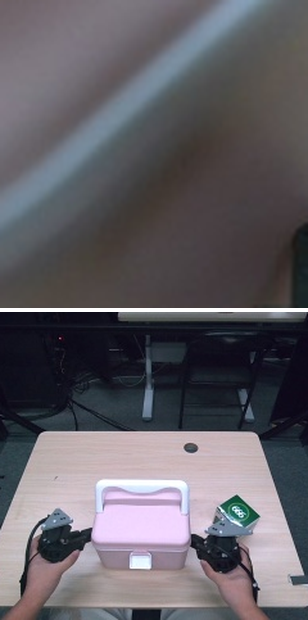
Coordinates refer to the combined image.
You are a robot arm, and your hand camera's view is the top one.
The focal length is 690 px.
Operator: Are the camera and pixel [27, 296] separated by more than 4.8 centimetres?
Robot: Yes
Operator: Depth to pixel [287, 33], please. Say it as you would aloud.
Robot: Eight centimetres
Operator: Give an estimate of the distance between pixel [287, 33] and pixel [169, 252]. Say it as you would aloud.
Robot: Three centimetres
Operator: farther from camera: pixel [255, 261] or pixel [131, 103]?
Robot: Pixel [255, 261]
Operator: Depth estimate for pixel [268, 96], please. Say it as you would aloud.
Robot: Eight centimetres
